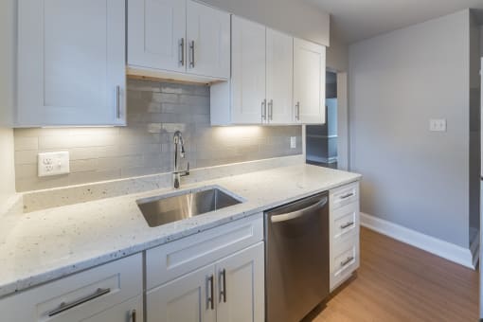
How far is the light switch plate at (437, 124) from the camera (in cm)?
239.8
